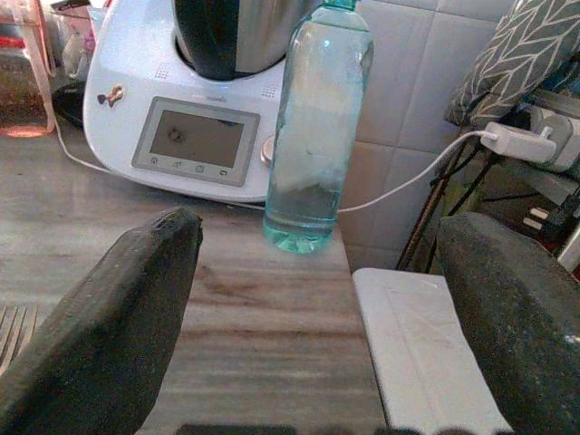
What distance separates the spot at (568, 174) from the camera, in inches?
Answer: around 15.9 in
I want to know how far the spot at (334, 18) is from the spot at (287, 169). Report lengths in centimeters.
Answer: around 11.9 cm
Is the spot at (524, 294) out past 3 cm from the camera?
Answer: yes
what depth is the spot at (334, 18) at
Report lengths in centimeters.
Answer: around 26.2 cm
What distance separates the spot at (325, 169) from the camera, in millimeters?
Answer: around 304 mm
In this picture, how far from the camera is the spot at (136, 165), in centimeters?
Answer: around 38.2 cm
